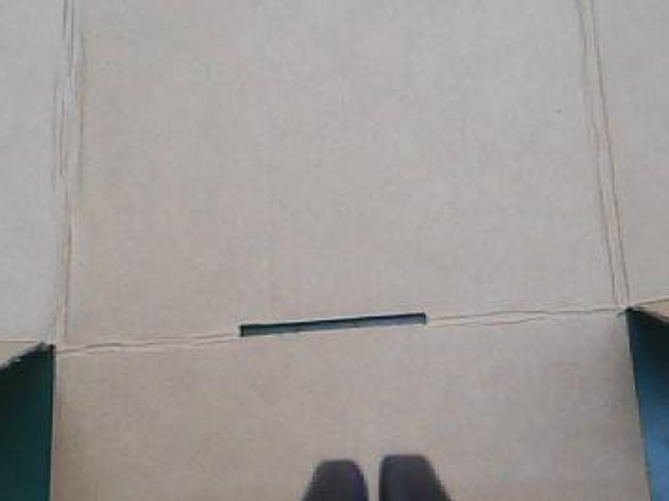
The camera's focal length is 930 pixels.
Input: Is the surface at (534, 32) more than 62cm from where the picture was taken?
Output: No.
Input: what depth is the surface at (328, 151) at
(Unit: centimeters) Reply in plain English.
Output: About 31.0cm from the camera.
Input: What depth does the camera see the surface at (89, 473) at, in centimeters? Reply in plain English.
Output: Roughly 29.1cm.
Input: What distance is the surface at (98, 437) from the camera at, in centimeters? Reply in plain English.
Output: The camera is 29.4cm from the surface at (98, 437).
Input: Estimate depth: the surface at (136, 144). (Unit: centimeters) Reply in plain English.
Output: Approximately 32.1cm.
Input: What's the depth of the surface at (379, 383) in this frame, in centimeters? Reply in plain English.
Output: 28.8cm from the camera.
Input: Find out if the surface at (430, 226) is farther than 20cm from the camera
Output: Yes.
